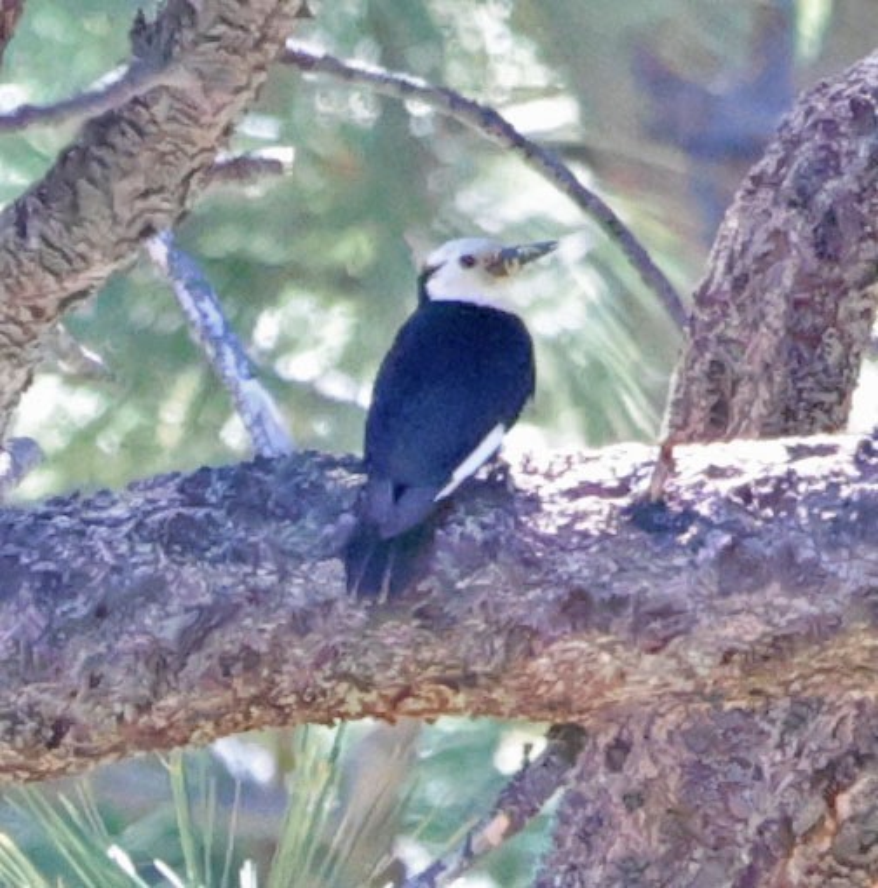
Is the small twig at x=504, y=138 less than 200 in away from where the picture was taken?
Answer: Yep.
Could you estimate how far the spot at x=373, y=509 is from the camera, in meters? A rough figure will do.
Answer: ~1.50 m.
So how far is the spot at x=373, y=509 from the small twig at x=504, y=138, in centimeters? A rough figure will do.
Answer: ~36 cm.
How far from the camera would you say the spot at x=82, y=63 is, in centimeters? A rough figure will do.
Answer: ~220 cm.
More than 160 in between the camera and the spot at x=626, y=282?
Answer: Nope.
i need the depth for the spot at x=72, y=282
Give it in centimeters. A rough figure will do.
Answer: ~153 cm.
